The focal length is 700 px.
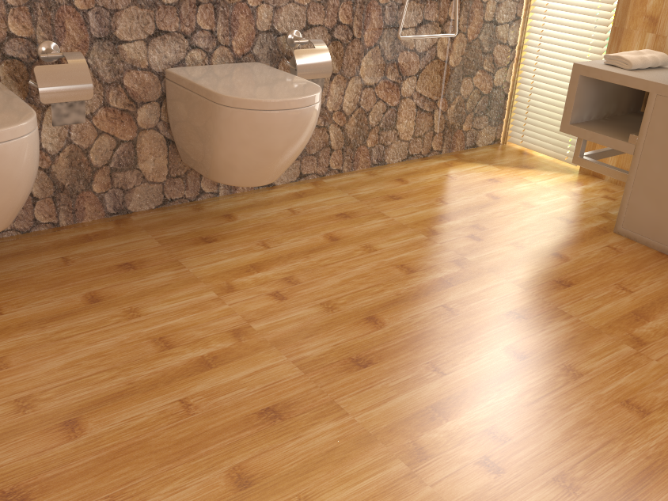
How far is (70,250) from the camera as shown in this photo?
7.35 feet

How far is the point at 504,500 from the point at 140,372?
88 centimetres

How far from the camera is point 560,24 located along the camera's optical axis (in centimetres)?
319

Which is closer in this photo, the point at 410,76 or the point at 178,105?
the point at 178,105

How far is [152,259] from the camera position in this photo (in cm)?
222

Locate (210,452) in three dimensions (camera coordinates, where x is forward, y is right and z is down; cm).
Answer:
(146, -26, 42)

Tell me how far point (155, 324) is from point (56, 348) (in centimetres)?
25

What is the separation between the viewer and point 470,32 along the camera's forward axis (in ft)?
10.3

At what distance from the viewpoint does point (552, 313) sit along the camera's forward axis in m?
2.06

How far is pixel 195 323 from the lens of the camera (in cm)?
190

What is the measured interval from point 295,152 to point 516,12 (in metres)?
1.61

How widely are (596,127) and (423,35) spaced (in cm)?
77

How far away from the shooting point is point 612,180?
3.15 m

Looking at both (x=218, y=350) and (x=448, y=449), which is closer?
(x=448, y=449)

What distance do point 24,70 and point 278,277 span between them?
0.97m

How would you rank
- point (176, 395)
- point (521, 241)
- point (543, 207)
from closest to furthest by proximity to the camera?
1. point (176, 395)
2. point (521, 241)
3. point (543, 207)

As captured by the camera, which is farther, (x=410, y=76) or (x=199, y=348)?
(x=410, y=76)

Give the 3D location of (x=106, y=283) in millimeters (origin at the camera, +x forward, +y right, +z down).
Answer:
(2063, -665, 97)

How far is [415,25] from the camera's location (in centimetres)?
294

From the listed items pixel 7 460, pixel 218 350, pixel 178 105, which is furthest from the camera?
pixel 178 105

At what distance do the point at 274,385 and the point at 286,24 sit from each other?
4.79ft

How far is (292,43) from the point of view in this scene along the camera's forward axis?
2.60 metres

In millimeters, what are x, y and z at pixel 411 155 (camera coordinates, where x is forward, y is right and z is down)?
(3224, 355, -436)
